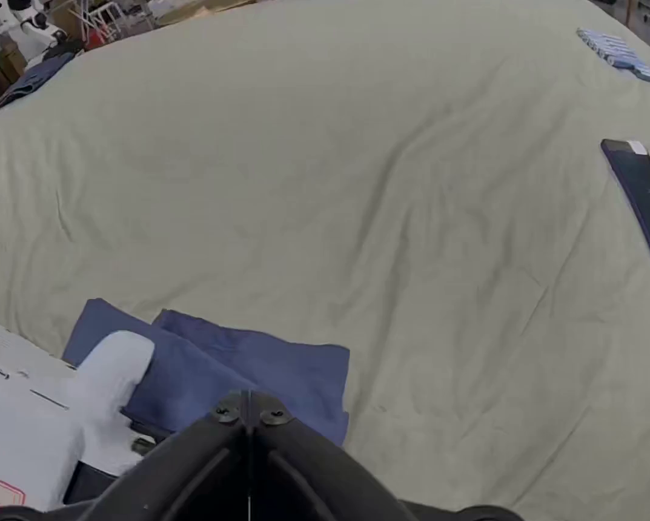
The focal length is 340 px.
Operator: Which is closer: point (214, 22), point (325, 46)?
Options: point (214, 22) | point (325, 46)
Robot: point (325, 46)
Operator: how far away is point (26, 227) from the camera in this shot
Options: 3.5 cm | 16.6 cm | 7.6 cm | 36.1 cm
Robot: 36.1 cm
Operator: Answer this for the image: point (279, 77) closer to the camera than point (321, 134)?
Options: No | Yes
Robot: No
